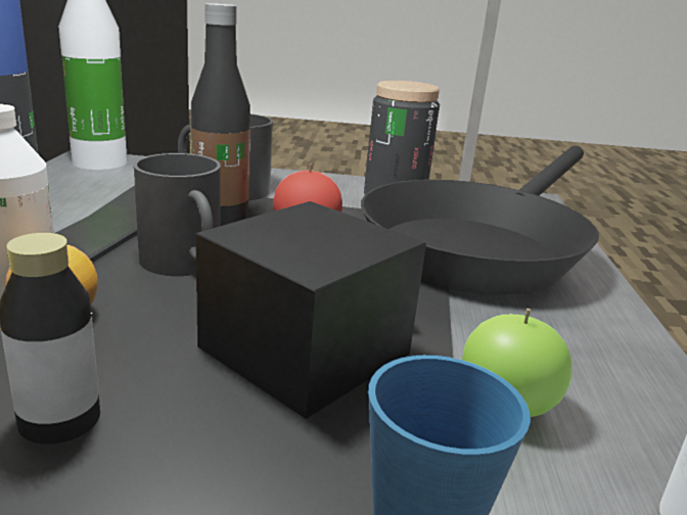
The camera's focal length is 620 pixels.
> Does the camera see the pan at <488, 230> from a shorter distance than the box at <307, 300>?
no
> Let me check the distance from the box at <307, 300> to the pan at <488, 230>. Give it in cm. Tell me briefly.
The distance is about 41.7 centimeters.
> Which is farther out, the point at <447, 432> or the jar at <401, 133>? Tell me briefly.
The jar at <401, 133> is deeper.
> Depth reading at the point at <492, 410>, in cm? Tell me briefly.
Roughly 31.0 centimeters.
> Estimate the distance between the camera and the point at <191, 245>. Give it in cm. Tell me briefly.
Its depth is about 55.4 centimeters.
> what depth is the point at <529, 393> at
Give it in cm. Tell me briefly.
38.7 centimeters from the camera.
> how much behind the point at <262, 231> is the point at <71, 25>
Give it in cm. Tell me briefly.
Roughly 34.2 centimeters farther from the camera.
